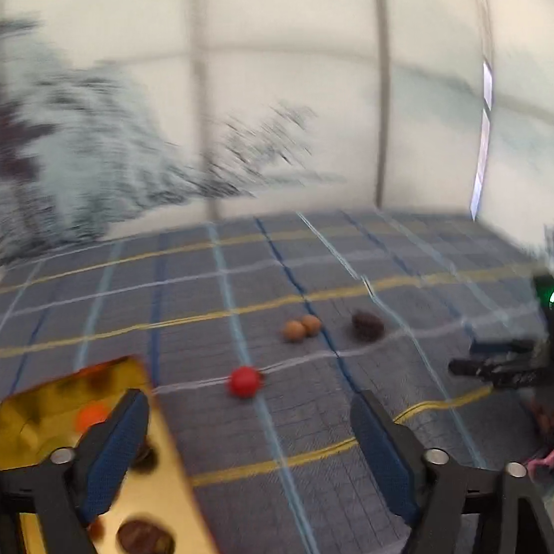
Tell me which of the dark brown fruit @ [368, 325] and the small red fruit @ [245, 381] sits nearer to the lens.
The closer one is the small red fruit.
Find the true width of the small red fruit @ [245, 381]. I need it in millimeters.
I'd say 34 mm.
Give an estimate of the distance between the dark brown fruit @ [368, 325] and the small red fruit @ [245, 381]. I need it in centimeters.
About 16.1 cm, straight-line.
